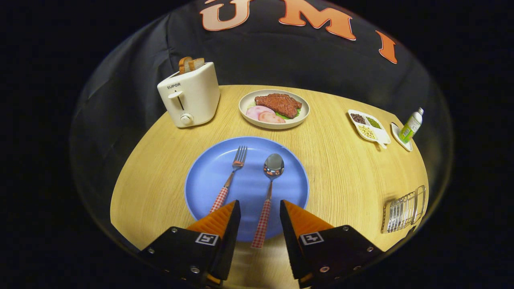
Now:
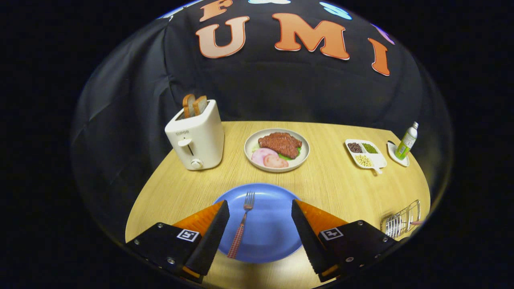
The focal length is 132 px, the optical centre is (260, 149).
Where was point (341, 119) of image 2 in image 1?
[345, 92]
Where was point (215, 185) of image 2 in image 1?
[203, 142]
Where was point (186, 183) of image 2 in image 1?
[174, 142]
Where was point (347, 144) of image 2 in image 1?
[350, 114]
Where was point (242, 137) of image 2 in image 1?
[239, 97]
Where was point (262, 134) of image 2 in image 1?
[259, 94]
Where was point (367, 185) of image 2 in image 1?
[371, 158]
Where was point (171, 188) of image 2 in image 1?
[158, 148]
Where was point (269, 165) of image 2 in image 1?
[264, 121]
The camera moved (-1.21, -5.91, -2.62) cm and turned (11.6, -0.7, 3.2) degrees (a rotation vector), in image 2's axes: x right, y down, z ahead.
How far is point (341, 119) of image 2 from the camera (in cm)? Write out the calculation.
Match in image 1: (345, 92)
Lens distortion: too large to triangulate
Depth by eye ≈ 58.4 cm
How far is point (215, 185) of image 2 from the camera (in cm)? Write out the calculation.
Match in image 1: (203, 142)
Lens distortion: too large to triangulate
Depth by eye ≈ 31.3 cm
